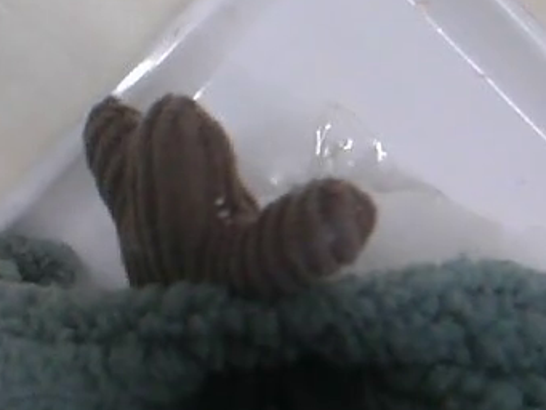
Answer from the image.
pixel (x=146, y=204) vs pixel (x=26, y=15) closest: Pixel (x=146, y=204)
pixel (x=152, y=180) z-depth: 122 mm
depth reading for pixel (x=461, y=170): 240 mm
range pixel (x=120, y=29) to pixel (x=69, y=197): 51 mm
